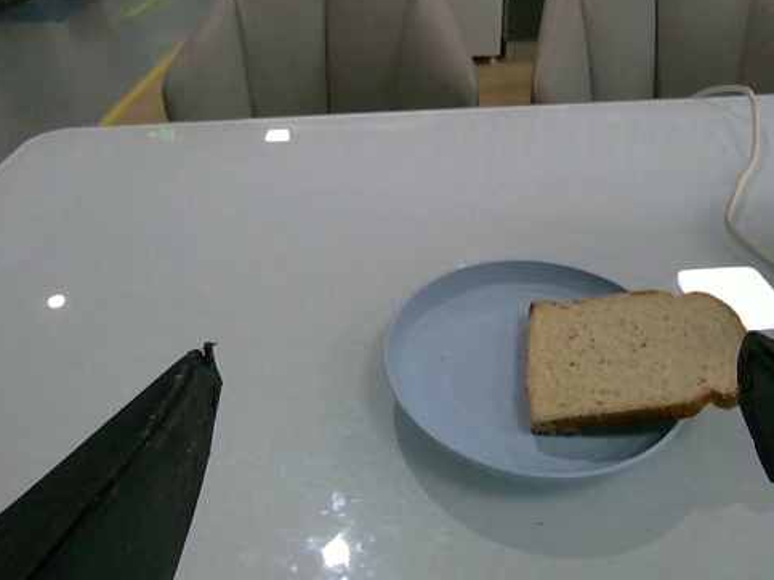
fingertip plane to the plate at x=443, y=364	252 mm
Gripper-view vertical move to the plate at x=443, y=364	Down
